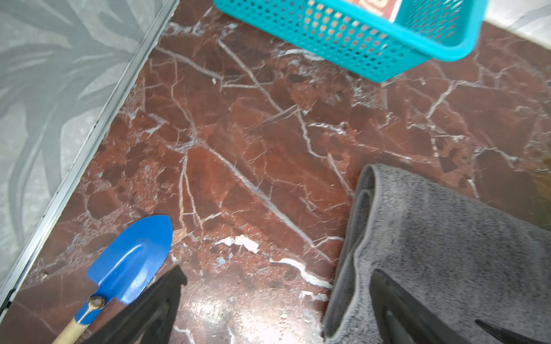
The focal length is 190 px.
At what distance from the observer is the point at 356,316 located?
0.697 ft

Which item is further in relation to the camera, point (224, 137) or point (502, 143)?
point (502, 143)

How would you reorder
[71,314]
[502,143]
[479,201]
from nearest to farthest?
1. [71,314]
2. [479,201]
3. [502,143]

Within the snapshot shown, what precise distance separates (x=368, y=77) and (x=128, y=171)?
35.8cm

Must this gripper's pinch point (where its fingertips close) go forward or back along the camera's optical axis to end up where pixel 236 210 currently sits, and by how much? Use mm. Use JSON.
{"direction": "forward", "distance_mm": 158}

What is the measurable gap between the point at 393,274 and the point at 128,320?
0.27 meters

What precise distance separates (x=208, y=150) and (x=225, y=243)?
0.12 m

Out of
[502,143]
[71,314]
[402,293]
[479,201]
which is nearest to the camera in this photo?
[402,293]

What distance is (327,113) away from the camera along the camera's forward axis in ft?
0.94

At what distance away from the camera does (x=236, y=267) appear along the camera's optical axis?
0.24 m

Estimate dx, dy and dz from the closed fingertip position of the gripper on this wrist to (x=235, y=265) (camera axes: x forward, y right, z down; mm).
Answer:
(148, -48, 59)

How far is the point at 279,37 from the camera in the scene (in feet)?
0.95

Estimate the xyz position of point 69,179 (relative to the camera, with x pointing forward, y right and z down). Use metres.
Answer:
(0.247, -0.262, 0.009)

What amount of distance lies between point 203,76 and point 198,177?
0.14m

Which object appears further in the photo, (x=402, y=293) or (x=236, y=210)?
(x=236, y=210)

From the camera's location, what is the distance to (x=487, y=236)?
0.26m

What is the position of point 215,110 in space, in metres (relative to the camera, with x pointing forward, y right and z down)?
(0.272, -0.084, -0.080)

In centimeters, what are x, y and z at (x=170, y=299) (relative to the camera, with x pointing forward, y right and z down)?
(8.6, -4.7, 5.4)

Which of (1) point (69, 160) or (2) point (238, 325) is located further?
(1) point (69, 160)

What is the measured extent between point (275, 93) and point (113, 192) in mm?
246

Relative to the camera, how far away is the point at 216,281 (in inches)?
9.32

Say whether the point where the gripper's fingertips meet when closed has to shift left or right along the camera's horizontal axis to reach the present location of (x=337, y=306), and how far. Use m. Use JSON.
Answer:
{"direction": "right", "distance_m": 0.075}

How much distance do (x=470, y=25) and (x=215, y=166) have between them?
320 mm

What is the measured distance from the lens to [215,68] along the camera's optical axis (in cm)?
28.2

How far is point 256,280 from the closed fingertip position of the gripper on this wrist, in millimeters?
167

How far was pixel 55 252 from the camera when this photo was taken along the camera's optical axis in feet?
0.74

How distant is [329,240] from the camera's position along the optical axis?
258 millimetres
